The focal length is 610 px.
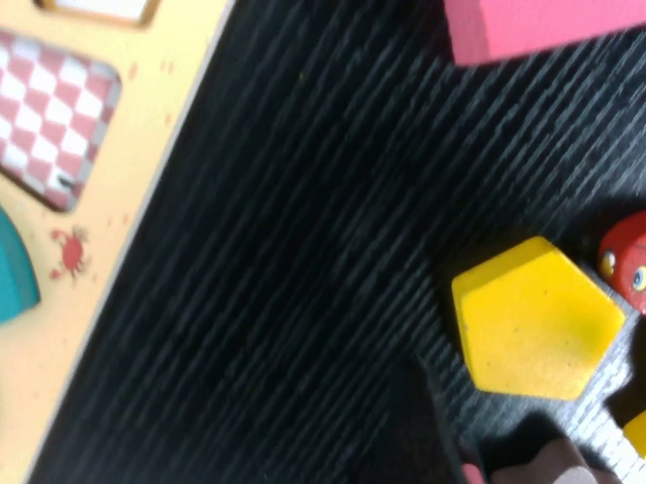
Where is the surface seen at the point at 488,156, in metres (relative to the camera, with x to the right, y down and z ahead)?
(0.035, -0.020, 0.133)

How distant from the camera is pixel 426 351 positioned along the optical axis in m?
0.146

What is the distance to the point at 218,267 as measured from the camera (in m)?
0.142

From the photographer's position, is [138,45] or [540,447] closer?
[138,45]

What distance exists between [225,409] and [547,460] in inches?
3.10

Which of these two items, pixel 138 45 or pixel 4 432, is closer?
pixel 138 45

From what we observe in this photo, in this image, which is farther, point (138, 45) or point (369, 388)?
point (369, 388)

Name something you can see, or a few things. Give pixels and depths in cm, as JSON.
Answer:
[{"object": "black ribbed table mat", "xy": [303, 252], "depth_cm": 14.1}, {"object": "small flat yellow wooden pentagon", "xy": [536, 320], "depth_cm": 13.3}]

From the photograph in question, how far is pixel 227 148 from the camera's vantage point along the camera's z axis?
13.5cm

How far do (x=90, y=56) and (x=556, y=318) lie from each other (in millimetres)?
111

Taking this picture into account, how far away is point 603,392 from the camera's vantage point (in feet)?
0.479

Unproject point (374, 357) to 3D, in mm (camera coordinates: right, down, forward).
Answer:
(12, 26, 147)

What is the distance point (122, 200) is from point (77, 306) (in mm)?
28

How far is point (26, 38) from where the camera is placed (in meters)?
0.127

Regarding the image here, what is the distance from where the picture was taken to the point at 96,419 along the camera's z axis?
0.505 ft

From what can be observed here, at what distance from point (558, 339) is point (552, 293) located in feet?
0.035

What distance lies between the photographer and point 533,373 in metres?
0.136

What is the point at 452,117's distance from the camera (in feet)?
0.431
